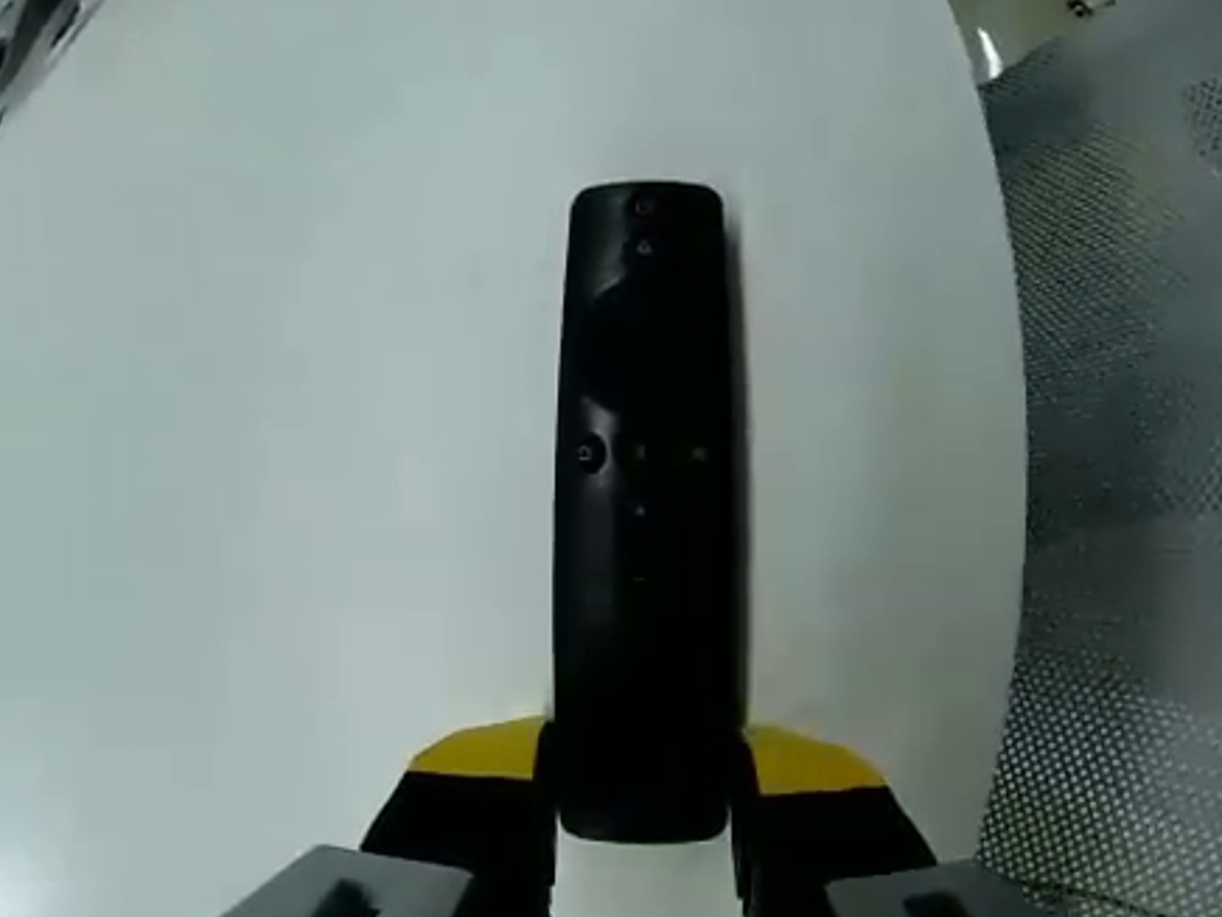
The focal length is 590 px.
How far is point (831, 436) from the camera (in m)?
0.14
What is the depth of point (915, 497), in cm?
13.1
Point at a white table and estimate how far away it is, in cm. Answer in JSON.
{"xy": [287, 332], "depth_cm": 14.9}
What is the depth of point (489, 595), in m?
0.13
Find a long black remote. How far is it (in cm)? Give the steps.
Position in the image: (646, 497)
Edge pixels: (556, 508), (743, 517)
Size in the image = √((743 - 556)² + (517 - 508)²) = 187 px
Physical size ≈ 3.8 cm
Distance from the camera = focal length · physical size / size in the image = 590 · 3.8 / 187 = 12.0 cm
